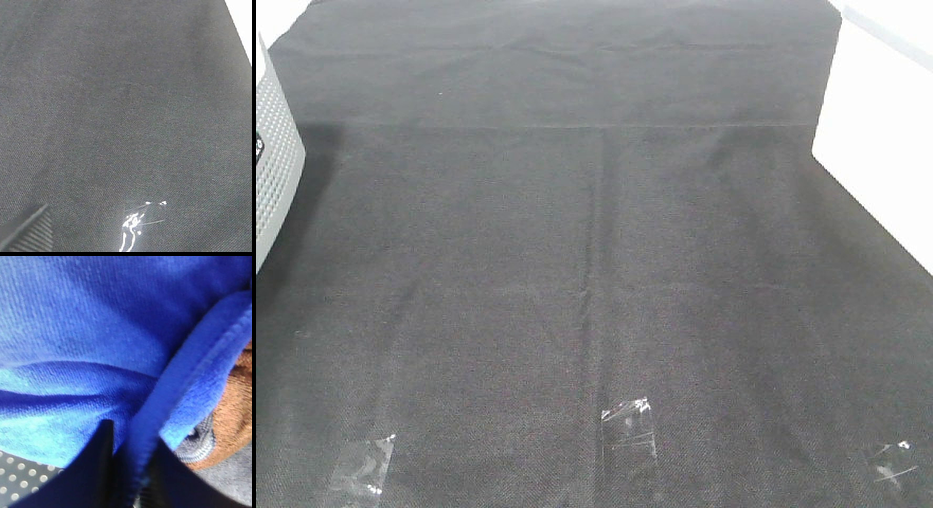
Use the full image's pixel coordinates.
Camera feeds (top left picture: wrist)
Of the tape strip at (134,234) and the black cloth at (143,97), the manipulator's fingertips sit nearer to the tape strip.
